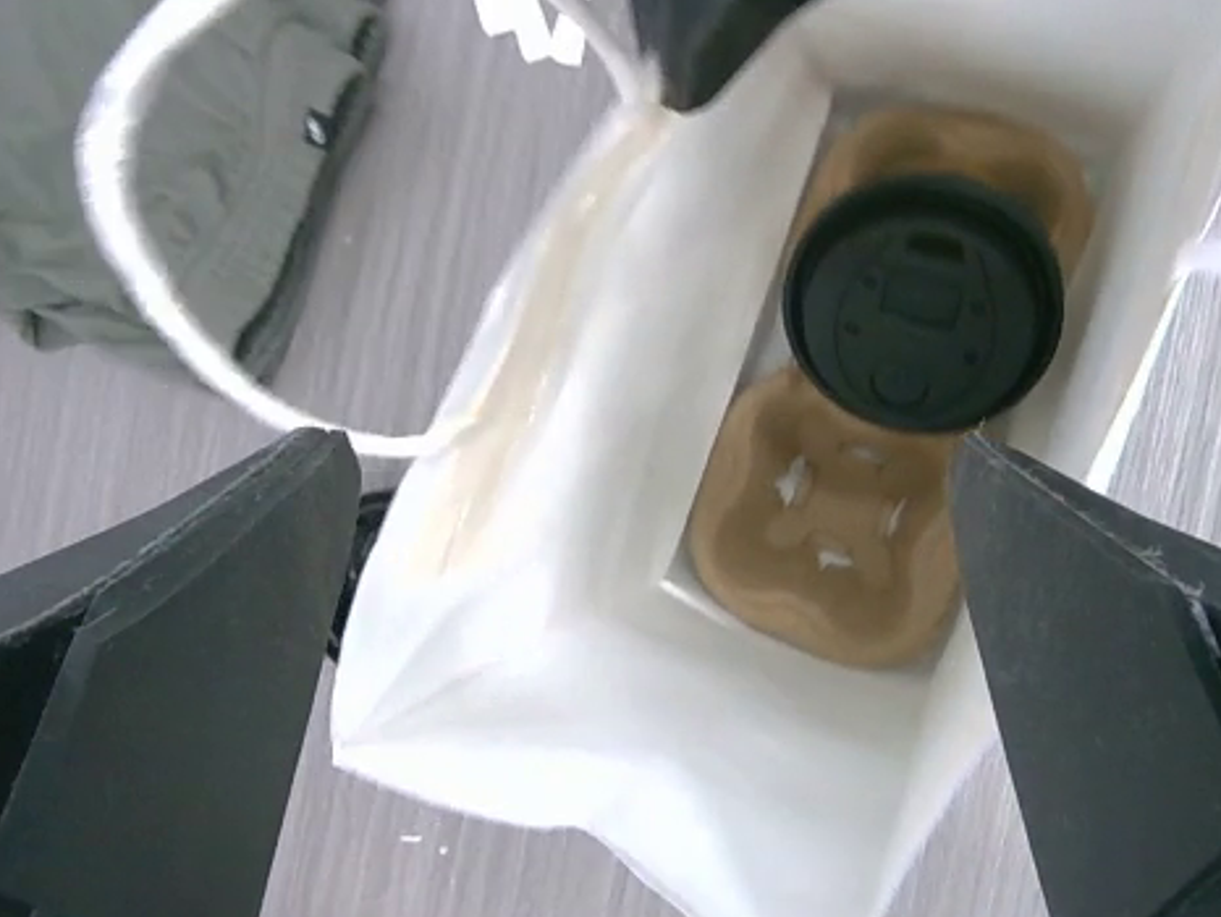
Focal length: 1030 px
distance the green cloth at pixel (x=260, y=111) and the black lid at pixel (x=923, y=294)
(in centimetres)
32.5 centimetres
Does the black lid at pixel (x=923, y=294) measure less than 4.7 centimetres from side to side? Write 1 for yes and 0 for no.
0
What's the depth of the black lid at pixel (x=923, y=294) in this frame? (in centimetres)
36.7 centimetres
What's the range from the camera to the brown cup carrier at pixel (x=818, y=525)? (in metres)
0.434 metres
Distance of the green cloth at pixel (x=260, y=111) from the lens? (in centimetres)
49.0 centimetres
